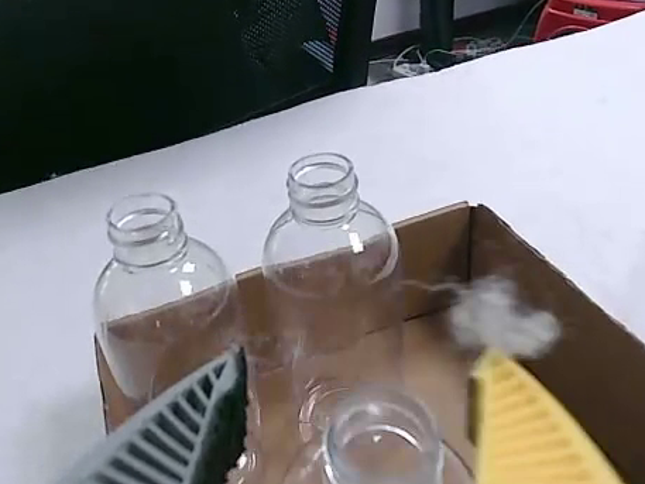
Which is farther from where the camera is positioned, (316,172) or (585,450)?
(316,172)

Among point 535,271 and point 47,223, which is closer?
point 535,271

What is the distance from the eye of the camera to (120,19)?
1.782 ft

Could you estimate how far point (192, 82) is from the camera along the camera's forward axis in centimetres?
61.6

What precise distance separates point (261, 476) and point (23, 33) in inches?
17.81

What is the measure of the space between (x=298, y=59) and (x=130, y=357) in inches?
19.89

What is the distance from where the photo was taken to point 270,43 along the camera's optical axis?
618 millimetres

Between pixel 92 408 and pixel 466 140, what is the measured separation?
280 millimetres

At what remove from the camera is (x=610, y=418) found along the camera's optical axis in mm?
231

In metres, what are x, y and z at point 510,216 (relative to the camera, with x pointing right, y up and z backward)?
(0.101, 0.014, -0.349)

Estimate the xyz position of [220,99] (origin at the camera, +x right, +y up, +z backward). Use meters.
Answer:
(-0.103, 0.144, -0.642)

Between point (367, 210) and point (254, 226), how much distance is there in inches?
6.96

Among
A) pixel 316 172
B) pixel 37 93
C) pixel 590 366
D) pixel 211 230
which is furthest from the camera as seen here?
pixel 37 93

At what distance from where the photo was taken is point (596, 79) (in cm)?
47.2

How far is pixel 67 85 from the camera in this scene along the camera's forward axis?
22.61 inches

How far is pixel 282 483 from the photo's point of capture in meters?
0.229

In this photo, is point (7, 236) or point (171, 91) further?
point (171, 91)

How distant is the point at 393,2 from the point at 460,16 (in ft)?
0.944

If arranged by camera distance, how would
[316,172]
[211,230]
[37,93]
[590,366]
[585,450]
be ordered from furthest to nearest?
[37,93] → [211,230] → [590,366] → [316,172] → [585,450]

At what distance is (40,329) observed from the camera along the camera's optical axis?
1.004 feet

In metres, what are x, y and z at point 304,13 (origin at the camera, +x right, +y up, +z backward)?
(-0.018, 0.217, -0.607)

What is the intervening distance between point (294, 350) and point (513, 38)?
2.700 meters

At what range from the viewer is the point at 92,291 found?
32.7 centimetres
